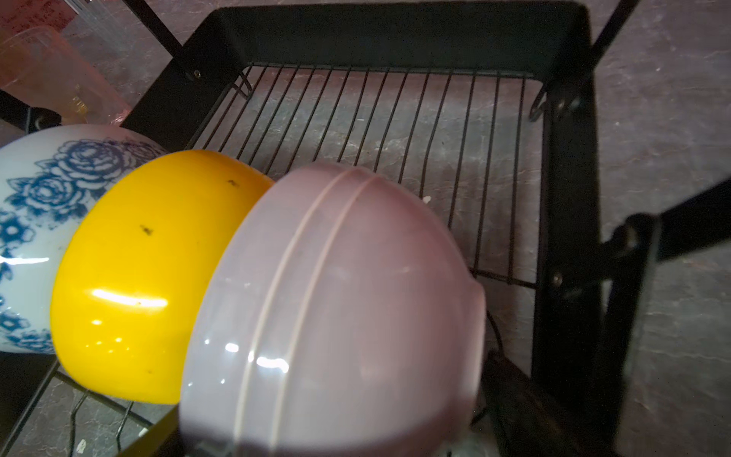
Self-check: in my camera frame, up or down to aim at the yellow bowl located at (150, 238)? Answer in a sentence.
In the wrist camera frame, the gripper points at the yellow bowl located at (150, 238) by going up.
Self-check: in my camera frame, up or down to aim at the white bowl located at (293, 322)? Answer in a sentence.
In the wrist camera frame, the gripper points at the white bowl located at (293, 322) by going up.
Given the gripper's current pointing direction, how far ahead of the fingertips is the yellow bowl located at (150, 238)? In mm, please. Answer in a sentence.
In the gripper's forward direction, the gap from the tips to the yellow bowl located at (150, 238) measures 11 mm.
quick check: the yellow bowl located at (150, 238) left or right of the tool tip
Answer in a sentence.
To bring the tool in line with the yellow bowl located at (150, 238), nudge it left.
